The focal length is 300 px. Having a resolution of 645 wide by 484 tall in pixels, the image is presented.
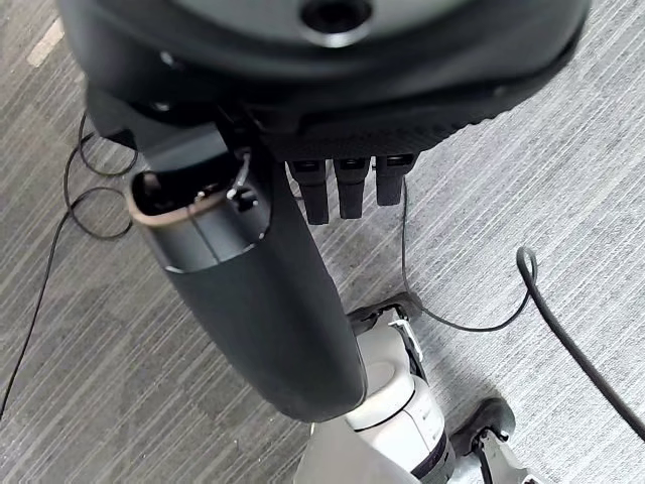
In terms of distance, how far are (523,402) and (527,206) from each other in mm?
367

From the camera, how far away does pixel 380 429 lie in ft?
0.811

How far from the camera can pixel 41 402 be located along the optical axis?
2.361ft

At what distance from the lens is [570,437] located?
0.557m

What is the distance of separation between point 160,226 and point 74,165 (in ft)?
2.788

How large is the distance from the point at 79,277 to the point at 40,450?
0.440 m

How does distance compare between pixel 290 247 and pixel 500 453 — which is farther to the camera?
pixel 500 453

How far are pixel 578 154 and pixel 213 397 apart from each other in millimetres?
852

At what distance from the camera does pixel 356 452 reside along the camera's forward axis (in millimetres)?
217

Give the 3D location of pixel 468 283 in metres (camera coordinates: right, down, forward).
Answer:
(0.278, 0.059, 0.575)

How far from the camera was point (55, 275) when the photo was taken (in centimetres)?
71.0

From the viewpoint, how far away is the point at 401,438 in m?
0.251

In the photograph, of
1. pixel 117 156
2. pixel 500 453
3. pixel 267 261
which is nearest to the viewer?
pixel 267 261

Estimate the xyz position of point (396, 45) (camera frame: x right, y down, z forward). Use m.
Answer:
(0.011, -0.032, 0.046)

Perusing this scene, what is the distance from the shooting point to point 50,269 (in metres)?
0.712

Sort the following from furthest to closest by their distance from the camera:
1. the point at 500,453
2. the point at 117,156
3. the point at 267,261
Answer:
the point at 117,156 → the point at 500,453 → the point at 267,261

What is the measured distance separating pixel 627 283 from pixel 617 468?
34.4 cm

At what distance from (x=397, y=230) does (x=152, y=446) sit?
0.705 metres

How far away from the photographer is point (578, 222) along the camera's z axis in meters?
0.547

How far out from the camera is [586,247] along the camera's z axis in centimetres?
54.6

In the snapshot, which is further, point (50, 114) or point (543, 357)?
point (50, 114)

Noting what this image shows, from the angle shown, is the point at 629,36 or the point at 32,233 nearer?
the point at 629,36

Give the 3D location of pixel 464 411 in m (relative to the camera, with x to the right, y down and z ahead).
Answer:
(0.275, 0.307, 0.584)
